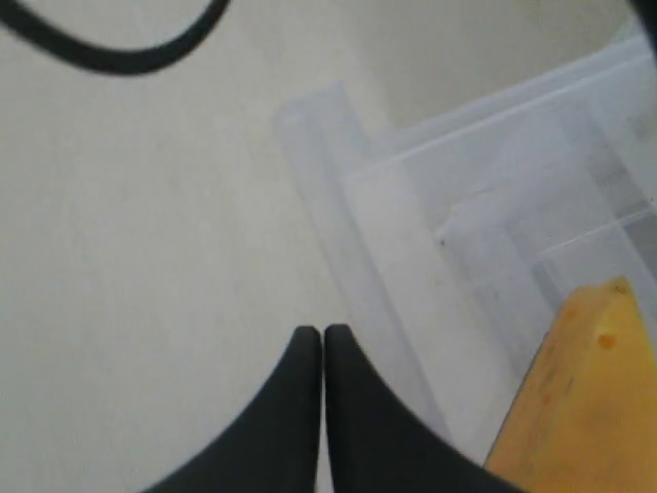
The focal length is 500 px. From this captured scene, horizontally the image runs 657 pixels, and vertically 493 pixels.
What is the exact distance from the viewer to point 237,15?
37.8 cm

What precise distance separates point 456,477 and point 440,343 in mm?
250

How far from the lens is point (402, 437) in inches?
2.87

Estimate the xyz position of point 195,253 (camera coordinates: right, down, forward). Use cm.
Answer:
(-8.2, 1.8, 31.7)

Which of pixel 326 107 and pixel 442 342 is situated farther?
pixel 326 107

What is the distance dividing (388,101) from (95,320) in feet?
0.78

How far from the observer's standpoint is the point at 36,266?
1.022 feet

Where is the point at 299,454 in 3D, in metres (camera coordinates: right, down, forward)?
(-0.004, 0.031, 0.068)

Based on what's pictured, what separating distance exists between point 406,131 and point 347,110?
44mm

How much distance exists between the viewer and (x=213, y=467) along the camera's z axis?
6.5cm

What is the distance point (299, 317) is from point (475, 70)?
0.717 feet

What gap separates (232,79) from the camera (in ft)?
1.18

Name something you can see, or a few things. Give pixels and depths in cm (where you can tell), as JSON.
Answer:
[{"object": "sponge", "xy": [586, 402]}, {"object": "drawer wall", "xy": [350, 236], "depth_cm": 32.4}]

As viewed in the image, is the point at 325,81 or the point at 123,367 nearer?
the point at 123,367

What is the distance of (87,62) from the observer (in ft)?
1.18

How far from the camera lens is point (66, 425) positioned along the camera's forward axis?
0.28 meters

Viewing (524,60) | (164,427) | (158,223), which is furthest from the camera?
(524,60)

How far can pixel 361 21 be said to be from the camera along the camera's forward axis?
380 millimetres
